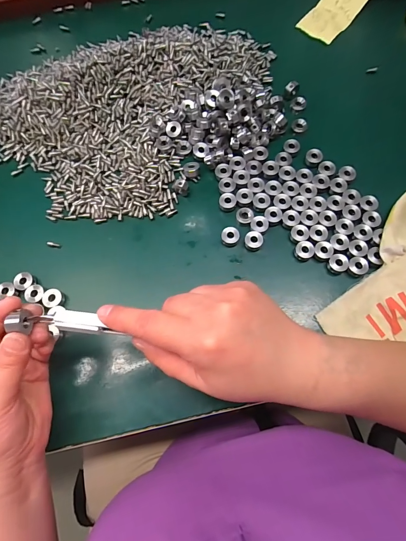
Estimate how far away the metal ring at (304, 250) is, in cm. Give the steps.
Edge pixels: (294, 250), (314, 250)
Actual span ≈ 2.2 cm
Apparent span = 314 - 294 = 20 px
Focal length ≈ 300 px
Depth = focal length * actual span / apparent span = 300 * 2.2 / 20 = 33.0 cm
